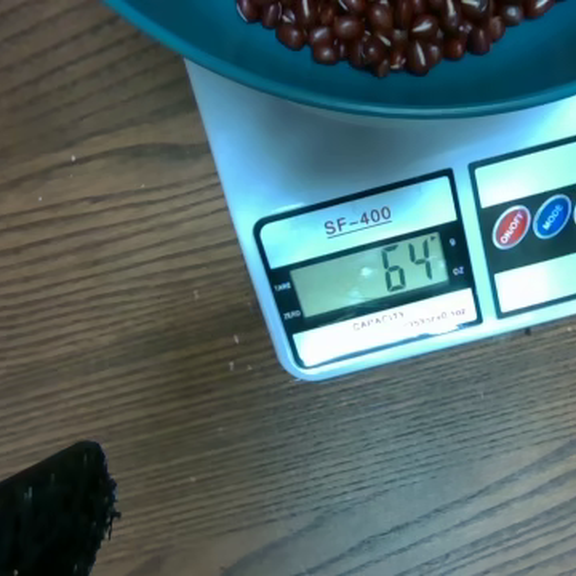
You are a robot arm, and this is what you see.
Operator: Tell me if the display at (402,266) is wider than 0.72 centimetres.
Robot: Yes
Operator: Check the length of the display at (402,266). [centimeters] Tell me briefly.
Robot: About 5.2 centimetres.
